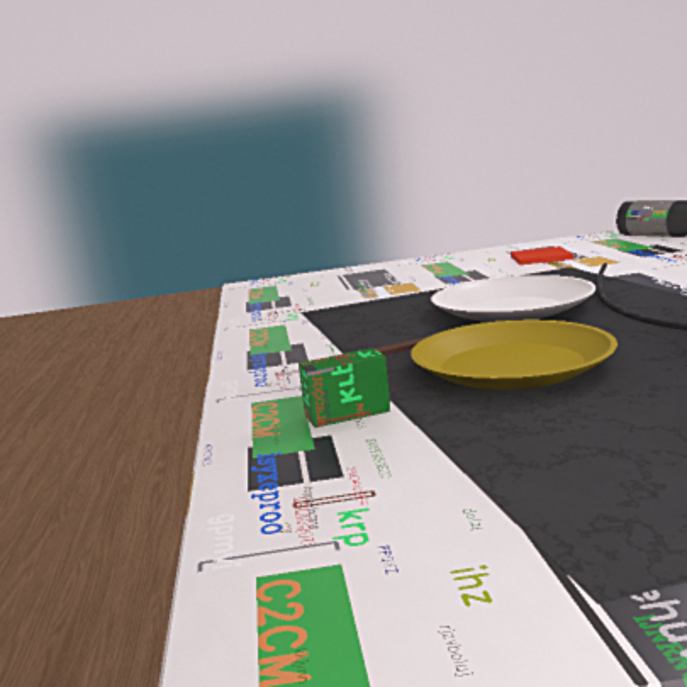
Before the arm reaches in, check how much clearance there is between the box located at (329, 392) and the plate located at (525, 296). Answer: 17.9 centimeters.
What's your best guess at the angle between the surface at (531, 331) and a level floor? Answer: 38 degrees.
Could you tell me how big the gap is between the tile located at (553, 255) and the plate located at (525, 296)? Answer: 15.8 centimeters.
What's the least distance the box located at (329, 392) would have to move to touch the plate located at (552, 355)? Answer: 3.7 centimeters.
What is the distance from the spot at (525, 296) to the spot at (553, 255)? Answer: 19.9 centimeters.
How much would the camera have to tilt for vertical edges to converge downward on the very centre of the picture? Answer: 75 degrees.
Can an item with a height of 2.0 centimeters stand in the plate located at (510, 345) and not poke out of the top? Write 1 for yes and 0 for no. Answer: 0
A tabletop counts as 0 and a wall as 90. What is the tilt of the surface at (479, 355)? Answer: 1 degree.
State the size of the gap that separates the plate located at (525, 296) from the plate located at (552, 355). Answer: 2.6 centimeters.
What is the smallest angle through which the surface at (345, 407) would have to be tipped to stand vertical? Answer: 0 degrees.
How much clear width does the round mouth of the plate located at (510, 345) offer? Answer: 13.7 centimeters.
